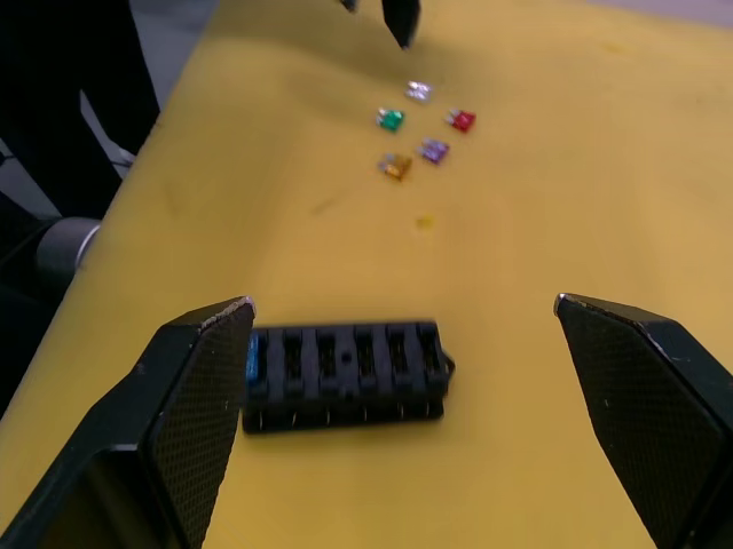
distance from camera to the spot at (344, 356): 200 mm.
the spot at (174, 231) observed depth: 251 mm.
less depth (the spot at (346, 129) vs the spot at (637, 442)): The spot at (637, 442).
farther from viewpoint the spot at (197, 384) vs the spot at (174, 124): The spot at (174, 124).
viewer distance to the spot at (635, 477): 75 mm.
